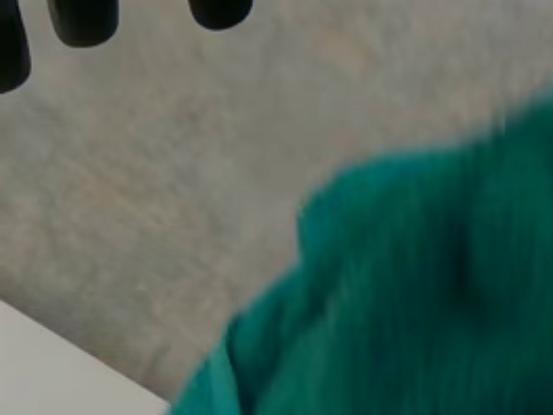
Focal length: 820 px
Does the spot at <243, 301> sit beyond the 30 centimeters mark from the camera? Yes
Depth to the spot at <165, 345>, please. 54.3 centimeters
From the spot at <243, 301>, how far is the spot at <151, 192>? 9.4 centimeters
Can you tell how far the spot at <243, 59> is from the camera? 52.5 centimeters
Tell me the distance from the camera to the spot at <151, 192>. 52.8 centimeters
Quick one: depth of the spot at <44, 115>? 51.2 centimeters
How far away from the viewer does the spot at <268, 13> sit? 52.4 centimeters
